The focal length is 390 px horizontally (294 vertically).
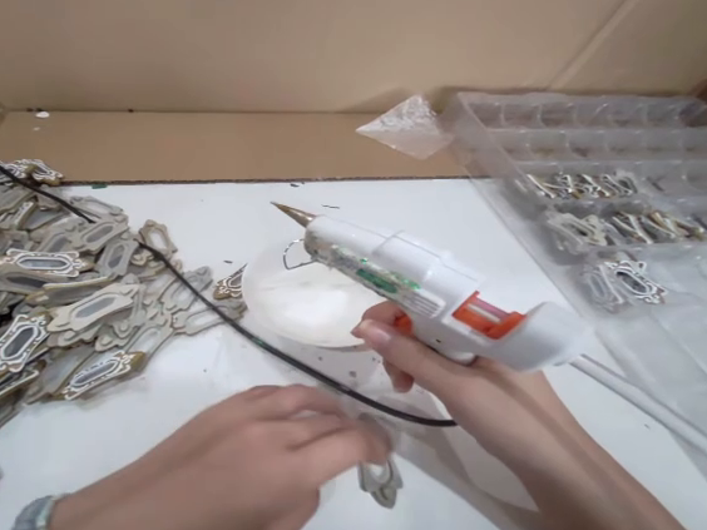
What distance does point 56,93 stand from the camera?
40.2cm

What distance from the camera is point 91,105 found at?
0.419 meters

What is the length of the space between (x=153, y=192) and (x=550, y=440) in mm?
380

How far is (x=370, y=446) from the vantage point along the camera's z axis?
0.598 ft

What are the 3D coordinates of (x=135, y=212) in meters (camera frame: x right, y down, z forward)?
(-0.202, -0.065, 0.332)

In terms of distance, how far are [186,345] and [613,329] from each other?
33.4 centimetres

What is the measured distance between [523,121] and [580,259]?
286mm

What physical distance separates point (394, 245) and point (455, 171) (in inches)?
14.21

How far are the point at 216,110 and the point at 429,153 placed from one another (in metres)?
0.267

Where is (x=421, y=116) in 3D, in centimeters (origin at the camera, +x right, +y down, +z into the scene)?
(7.8, -24.6, 51.7)

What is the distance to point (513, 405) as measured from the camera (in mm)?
172

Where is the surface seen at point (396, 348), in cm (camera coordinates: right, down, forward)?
(1.7, 4.8, 17.8)

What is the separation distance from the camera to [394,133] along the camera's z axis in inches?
19.83

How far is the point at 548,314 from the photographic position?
0.141 m

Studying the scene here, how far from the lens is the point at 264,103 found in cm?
47.5

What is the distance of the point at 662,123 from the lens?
590 mm

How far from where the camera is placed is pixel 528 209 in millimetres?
426
